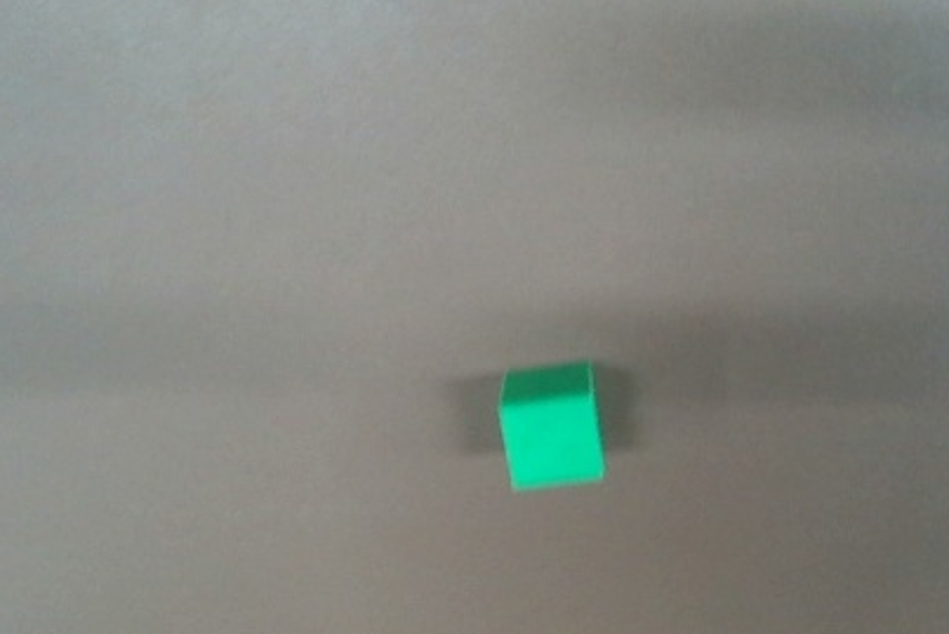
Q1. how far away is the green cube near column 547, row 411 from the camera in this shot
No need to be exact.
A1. 12 in from the camera.

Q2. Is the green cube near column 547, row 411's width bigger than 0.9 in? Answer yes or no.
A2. Yes.

